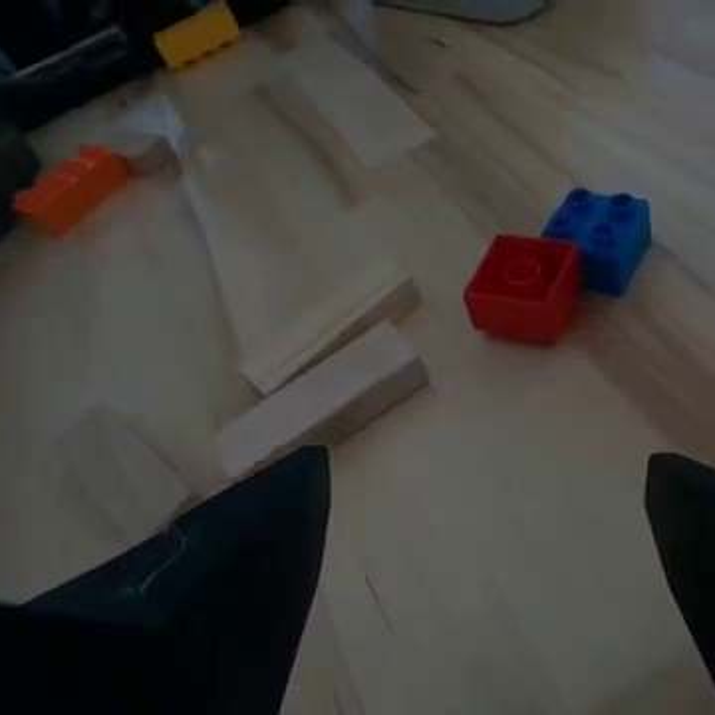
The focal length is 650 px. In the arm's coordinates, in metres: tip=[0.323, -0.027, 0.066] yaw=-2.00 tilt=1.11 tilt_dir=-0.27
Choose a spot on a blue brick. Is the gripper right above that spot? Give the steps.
Blue brick: pixel (600, 235)
Where the gripper would land: (568, 629)
Gap right in the image ≈ 0.032 m
Gap up in the image ≈ 0.123 m
Image right, in the arm's axes = (cos(yaw), sin(yaw)) = (cos(-2.00), sin(-2.00)) = (-0.416, -0.909)
Image up, in the arm's axes = (-sin(yaw), cos(yaw)) = (0.909, -0.416)
Move = gap right × image right + gap up × image up = 0.032 × (-0.416, -0.909) + 0.123 × (0.909, -0.416) = (0.098, -0.080) m
New position = tip + move = (0.323, -0.027) + (0.098, -0.080) = (0.421, -0.107) m
Distance to move = √(0.098² + (-0.080)²) = 0.127 m
Lined up (within 0.02 m)? 0.127 ≥ 0.02, so no
